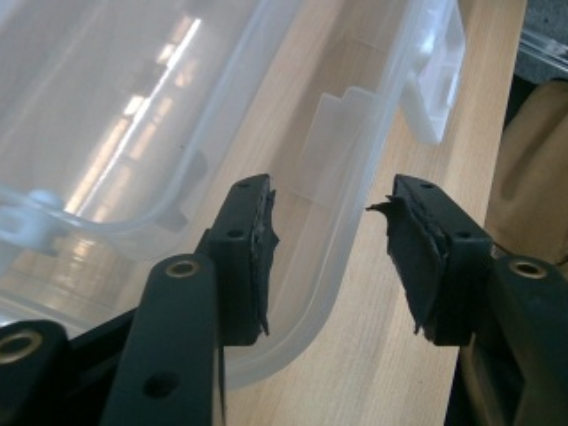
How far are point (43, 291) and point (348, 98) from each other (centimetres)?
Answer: 16.8 cm
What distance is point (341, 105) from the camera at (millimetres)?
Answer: 130 mm
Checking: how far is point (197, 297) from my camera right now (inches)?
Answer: 2.6 in
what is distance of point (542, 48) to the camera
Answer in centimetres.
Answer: 114.3 cm
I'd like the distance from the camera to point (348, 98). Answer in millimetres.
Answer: 127 mm
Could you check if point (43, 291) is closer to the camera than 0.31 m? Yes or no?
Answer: yes
